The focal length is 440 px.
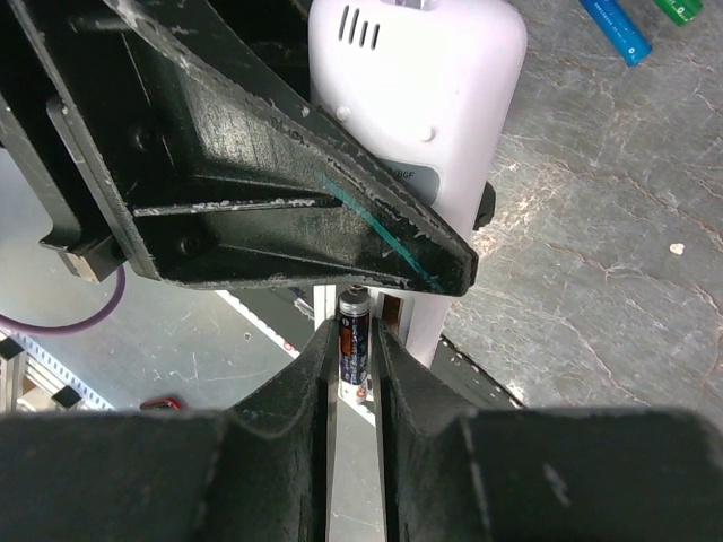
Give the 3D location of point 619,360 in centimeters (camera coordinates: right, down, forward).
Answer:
(16.9, 5.8, 28.4)

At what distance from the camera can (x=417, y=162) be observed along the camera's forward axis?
0.095 metres

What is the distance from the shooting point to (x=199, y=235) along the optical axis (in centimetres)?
11.9

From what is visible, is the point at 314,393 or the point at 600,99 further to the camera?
the point at 600,99

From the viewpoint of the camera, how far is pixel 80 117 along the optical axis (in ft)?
0.284

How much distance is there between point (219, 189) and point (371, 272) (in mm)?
41

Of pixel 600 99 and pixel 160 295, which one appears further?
pixel 160 295

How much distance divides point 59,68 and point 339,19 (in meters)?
0.053

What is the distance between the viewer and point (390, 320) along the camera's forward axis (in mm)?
137

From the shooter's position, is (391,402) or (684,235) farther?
(684,235)

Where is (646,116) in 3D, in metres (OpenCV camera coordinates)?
(0.141, -0.076, 0.215)

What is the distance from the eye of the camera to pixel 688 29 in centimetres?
19.3

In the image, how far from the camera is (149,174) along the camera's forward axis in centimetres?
10.3

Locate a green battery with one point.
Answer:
(677, 10)

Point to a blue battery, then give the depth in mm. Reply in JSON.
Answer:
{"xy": [616, 28], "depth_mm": 195}

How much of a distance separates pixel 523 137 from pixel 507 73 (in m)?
0.171

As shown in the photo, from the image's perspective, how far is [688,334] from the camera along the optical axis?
259 mm

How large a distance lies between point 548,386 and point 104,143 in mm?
314

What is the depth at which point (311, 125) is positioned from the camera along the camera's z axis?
88mm
